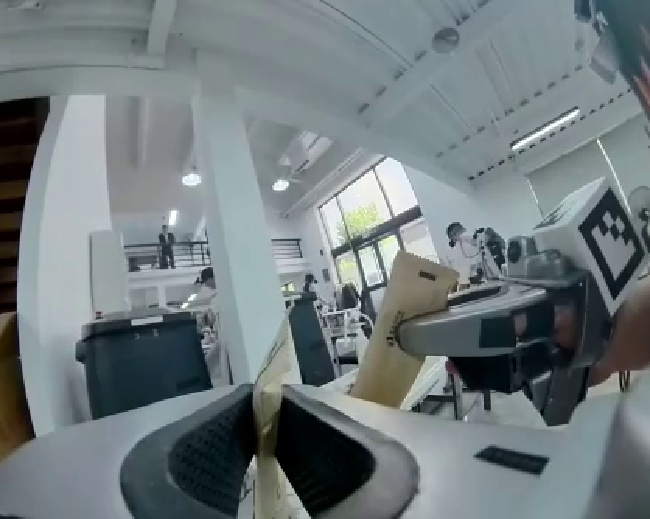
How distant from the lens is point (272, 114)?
5.248ft

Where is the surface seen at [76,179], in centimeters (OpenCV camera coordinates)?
(-159.8, -58.0, 95.9)

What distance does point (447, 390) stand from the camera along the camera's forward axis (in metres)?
1.724

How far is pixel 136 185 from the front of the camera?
462.2 centimetres

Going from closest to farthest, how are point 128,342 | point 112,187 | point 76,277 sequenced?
point 128,342 → point 76,277 → point 112,187

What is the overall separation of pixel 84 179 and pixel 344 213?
6743 mm

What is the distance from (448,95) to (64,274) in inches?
140.50

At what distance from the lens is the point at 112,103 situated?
2623 millimetres

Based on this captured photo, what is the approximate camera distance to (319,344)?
1.360 m

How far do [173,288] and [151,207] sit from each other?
7.605 feet

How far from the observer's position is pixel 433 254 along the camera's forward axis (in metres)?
5.733

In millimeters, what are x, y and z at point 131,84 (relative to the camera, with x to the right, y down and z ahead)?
(-1032, -1057, 865)

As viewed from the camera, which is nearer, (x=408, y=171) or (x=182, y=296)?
(x=182, y=296)

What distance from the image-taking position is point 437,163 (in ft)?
11.722

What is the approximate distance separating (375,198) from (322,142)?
2.167m

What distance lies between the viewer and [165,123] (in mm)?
3659

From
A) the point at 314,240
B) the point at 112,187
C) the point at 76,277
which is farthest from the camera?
the point at 314,240

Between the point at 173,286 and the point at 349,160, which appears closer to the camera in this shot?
the point at 173,286

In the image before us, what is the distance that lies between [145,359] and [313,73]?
2.172m

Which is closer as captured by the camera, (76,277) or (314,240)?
(76,277)

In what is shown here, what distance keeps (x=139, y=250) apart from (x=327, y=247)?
546.1cm

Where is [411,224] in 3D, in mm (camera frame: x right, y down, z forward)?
(2217, -886, 6086)

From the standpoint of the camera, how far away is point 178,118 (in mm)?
3694
